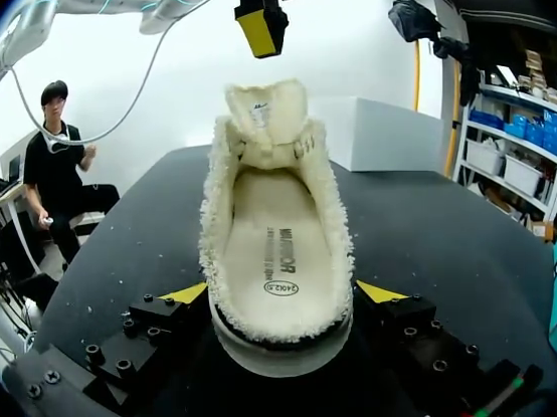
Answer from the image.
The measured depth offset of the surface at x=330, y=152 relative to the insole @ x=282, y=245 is 0.315 metres.
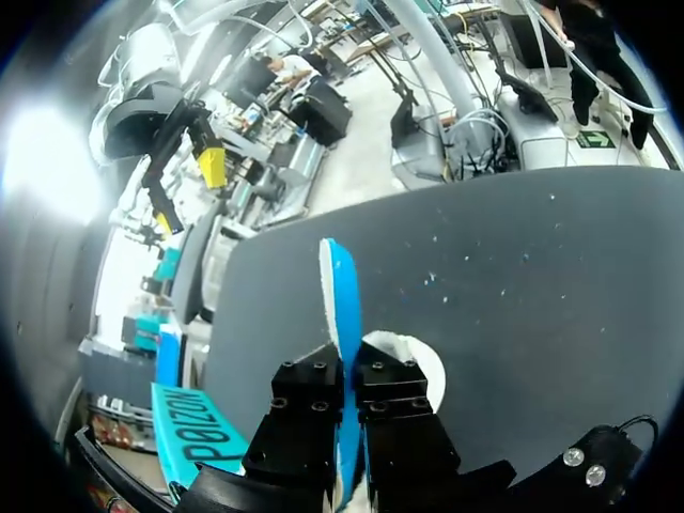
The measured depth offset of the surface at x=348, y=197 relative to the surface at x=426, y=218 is 1.299 metres.
